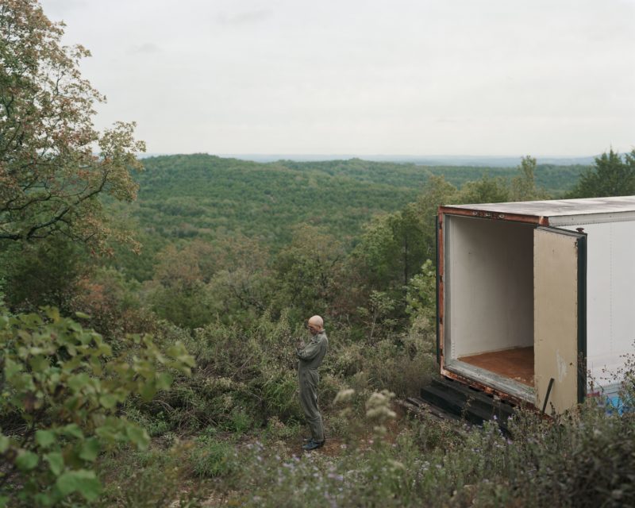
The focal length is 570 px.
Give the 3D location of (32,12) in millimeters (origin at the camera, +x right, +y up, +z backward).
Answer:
(-5724, 4861, -11508)

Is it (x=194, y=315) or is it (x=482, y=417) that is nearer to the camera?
(x=482, y=417)

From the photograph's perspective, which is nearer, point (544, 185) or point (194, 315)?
point (194, 315)

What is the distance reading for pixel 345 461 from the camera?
4.03 m

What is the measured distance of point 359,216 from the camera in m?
45.0

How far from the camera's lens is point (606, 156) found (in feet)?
102

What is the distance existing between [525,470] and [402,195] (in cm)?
4966

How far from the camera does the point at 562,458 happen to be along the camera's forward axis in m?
3.65

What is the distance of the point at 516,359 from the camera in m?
7.60

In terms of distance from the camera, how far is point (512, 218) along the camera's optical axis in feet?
20.4

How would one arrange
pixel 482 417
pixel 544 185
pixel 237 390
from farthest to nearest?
pixel 544 185 → pixel 237 390 → pixel 482 417

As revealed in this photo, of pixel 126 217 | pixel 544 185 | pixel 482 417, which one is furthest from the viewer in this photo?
pixel 544 185

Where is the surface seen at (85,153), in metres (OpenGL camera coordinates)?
(-4.93, 2.13, -12.14)

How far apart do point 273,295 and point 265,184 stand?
44647mm

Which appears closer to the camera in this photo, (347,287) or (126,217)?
(347,287)

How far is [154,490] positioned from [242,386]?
4.21 m

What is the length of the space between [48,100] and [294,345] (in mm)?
7360

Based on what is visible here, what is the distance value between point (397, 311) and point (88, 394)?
12866 millimetres

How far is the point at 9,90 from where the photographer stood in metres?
11.1

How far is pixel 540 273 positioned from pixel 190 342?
578 centimetres

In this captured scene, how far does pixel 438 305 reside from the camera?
740 cm

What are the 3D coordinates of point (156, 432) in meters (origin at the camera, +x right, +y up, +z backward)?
(-2.00, -2.22, -7.12)

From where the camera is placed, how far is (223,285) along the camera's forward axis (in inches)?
765
